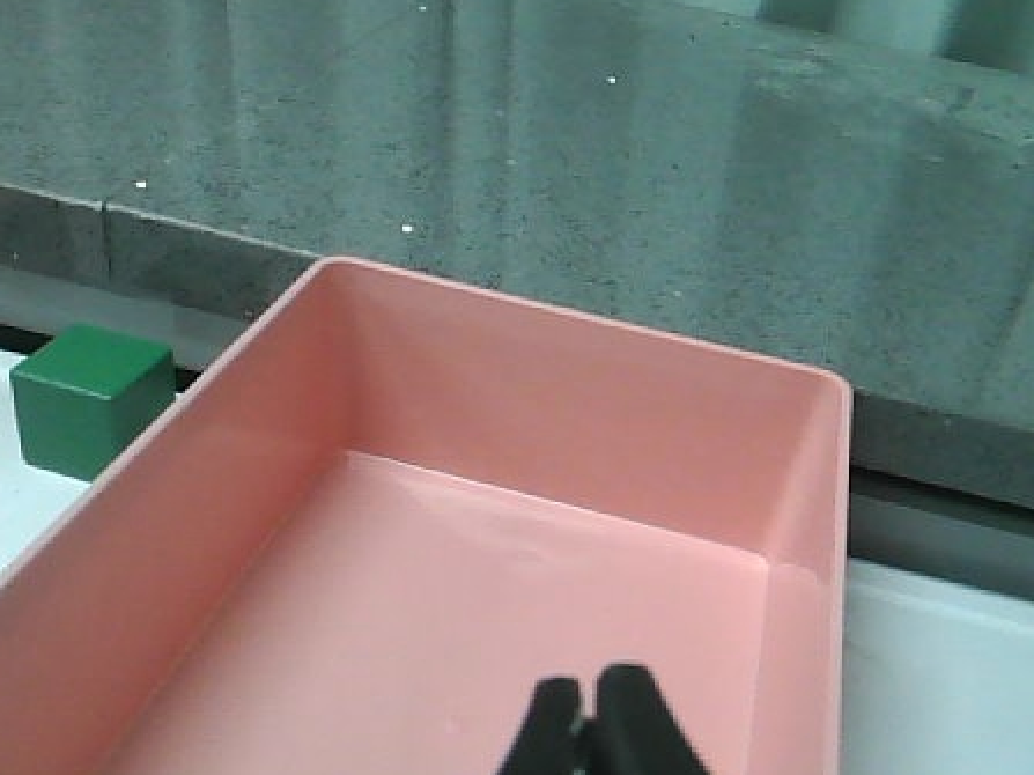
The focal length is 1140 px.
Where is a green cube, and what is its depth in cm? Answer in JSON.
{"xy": [91, 392], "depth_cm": 49.1}
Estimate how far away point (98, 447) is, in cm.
50.7
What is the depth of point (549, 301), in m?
0.529
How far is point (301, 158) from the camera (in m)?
0.610
